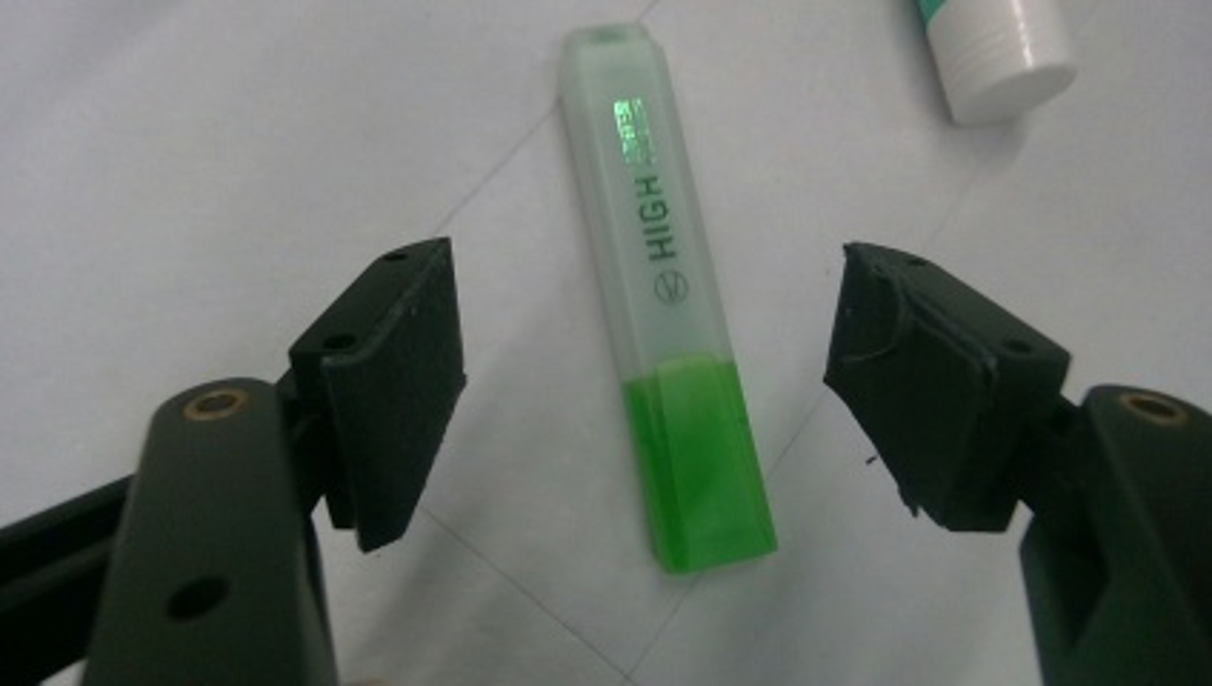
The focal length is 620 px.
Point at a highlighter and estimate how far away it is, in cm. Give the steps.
Location: (693, 435)
Edges: (605, 307), (714, 283)
Span in pixels = √((714 - 605)² + (307 - 283)²) = 112 px
True span ≈ 2.3 cm
Depth = focal length × true span / span in pixels = 620 × 2.3 / 112 = 12.7 cm
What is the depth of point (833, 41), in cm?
15.9
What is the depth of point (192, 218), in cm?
13.4
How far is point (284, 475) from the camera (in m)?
0.062
